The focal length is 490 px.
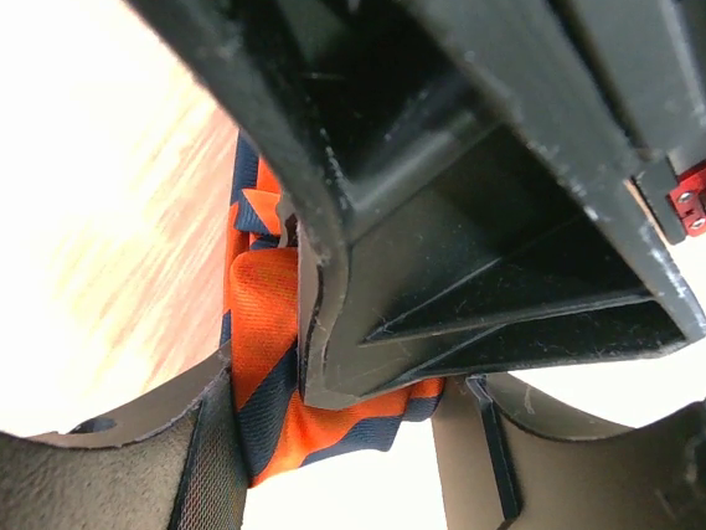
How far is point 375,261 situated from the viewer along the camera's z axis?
2.61 inches

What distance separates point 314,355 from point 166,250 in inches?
3.30

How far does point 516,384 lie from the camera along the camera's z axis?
94mm

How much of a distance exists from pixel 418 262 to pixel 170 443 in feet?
0.137

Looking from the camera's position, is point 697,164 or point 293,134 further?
point 697,164

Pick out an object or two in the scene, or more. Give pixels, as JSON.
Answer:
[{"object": "tie", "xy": [266, 344]}]

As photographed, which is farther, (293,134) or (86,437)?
(86,437)

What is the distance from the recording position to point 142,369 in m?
0.148

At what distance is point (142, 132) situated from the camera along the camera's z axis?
149 mm

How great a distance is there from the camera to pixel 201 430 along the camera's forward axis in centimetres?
7.8

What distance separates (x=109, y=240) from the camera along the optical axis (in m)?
0.146

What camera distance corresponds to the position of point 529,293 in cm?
7.1

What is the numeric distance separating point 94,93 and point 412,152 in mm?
141

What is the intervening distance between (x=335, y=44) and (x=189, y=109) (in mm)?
133

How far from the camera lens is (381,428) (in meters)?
0.122

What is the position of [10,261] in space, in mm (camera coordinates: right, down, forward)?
(-98, -1, 138)

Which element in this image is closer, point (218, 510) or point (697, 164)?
point (697, 164)

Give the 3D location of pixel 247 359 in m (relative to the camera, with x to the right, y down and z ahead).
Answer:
(-0.022, 0.020, 0.104)
